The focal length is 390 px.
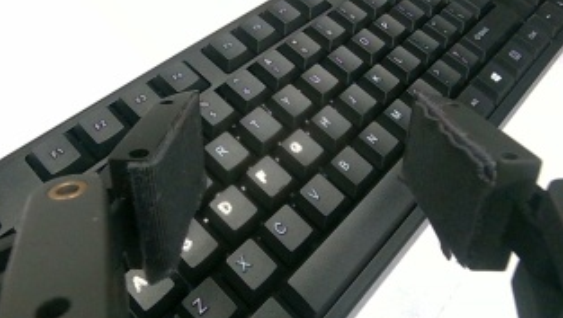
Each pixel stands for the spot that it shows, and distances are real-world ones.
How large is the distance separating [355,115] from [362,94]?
0.039 ft

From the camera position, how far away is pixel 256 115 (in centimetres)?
16.2

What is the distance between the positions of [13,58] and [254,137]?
12.8cm

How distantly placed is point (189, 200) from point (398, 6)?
169 millimetres

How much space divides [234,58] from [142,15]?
2.94 inches

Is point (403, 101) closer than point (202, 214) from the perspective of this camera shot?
No

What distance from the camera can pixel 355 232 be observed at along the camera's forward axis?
14.5 cm

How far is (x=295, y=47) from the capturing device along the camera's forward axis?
0.603 feet

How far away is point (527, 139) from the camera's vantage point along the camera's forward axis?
0.204 meters

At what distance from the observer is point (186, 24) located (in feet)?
0.701

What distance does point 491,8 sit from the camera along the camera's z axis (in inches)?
9.10

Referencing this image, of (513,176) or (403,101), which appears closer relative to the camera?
(513,176)

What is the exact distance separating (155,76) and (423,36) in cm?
13.5

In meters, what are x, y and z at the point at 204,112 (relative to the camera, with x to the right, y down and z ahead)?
(-0.032, -0.019, 0.159)

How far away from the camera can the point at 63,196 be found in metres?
0.074

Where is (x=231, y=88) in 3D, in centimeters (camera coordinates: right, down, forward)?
(-2.2, -3.0, 16.7)

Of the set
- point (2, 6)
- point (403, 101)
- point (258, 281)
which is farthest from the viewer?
point (2, 6)

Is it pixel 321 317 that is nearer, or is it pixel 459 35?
pixel 321 317

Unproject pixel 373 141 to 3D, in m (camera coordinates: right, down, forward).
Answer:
(0.039, -0.008, 0.165)

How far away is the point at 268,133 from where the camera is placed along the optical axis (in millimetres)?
158

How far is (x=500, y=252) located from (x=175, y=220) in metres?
0.071

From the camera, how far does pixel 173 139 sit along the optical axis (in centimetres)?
8.8

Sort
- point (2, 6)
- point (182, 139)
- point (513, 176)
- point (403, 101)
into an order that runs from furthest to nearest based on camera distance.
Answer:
point (2, 6) → point (403, 101) → point (182, 139) → point (513, 176)
